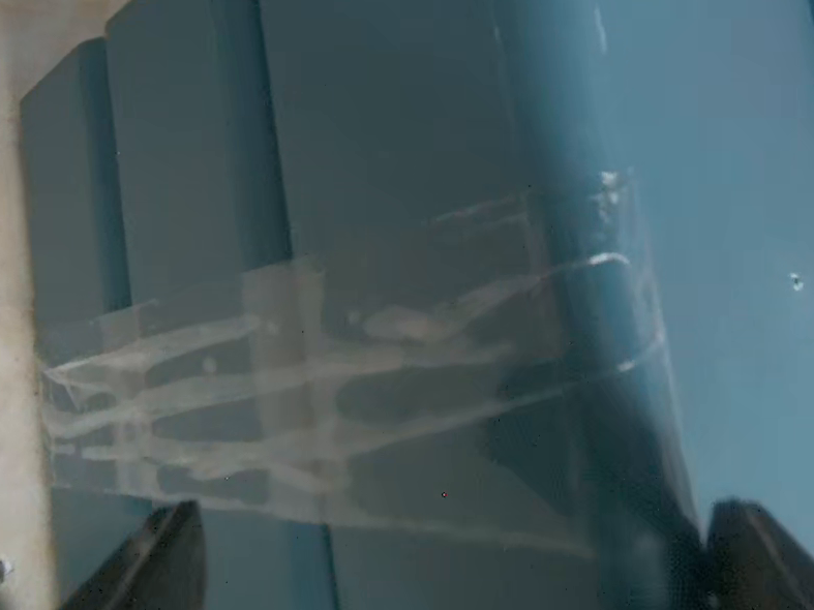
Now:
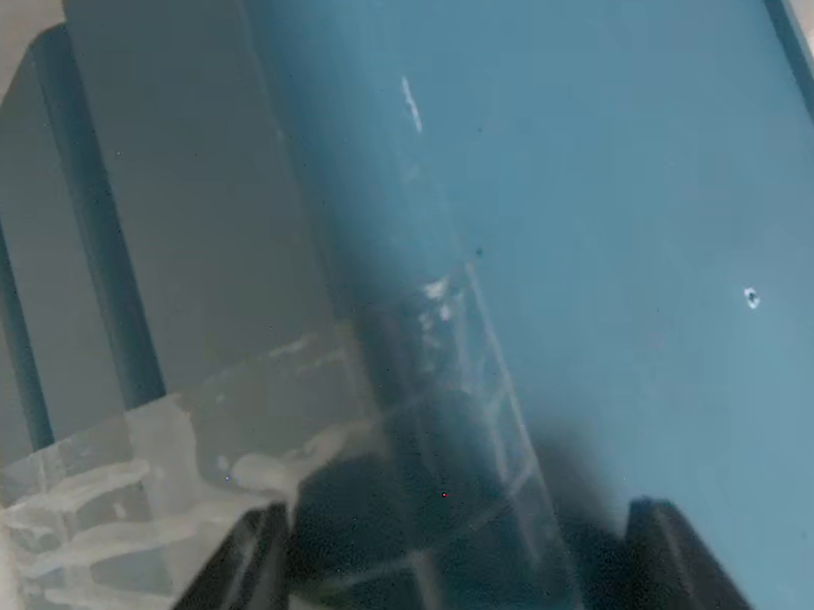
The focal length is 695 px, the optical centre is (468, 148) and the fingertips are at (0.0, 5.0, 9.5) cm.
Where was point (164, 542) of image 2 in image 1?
[262, 392]
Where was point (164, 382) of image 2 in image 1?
[294, 247]
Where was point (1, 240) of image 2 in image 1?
[108, 111]
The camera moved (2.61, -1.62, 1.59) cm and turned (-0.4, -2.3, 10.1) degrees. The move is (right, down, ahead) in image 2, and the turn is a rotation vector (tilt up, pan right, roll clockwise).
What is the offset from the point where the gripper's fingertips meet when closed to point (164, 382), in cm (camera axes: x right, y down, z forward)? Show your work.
Match in image 1: (294, 247)
Lens distortion: small
Corrected for the turn = (294, 247) rotated by (0.4, 2.3, -10.1) degrees = (343, 267)
Shift in x = 343 − 164 = 179 px
Pixels from centre = 343 − 468 = -125 px
Depth = (focal length × move right − pixels from centre × move ahead) / shift = (695 × 2.61 − (-125) × 1.59) / 179 = (1813.95 − (-198.75)) / 179 = 2012.7 / 179 = 11.2 cm
Right of the camera ≈ -4.9 cm
Down from the camera ≈ 3.5 cm
From the fingertips = (right, down, depth) − fingertips = (-4.9, 3.5, 11.2) − (0.0, 5.0, 9.5) = (-4.9, -1.5, 1.7) cm
Between the fingers? no
